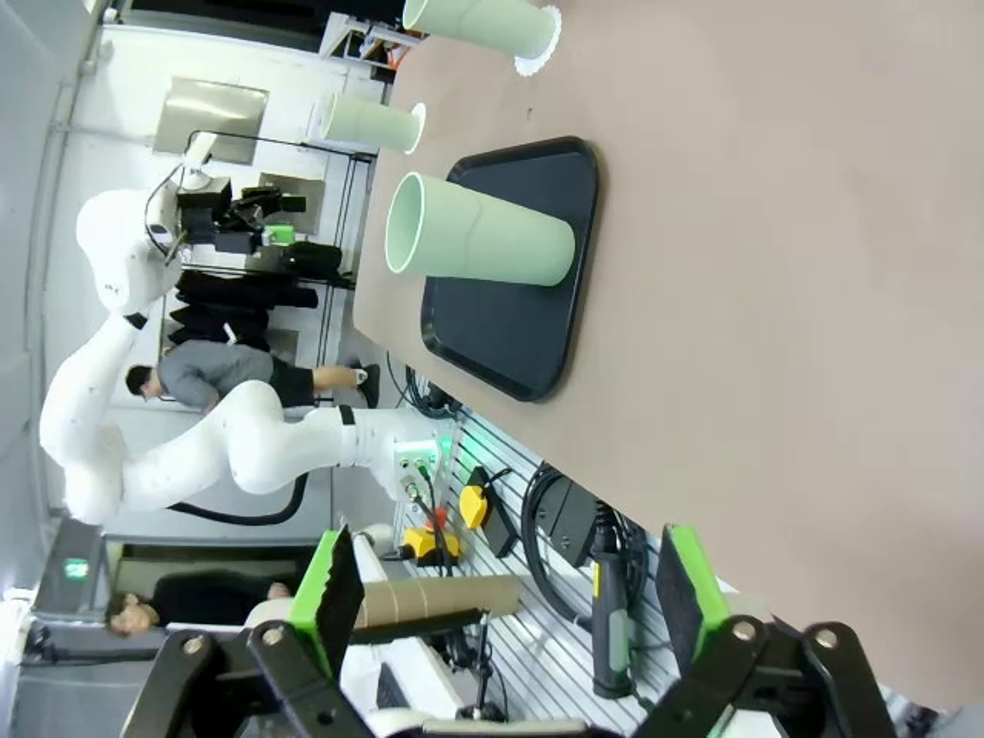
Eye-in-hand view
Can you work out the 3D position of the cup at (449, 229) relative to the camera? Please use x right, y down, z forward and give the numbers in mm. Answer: (-35, -124, 431)
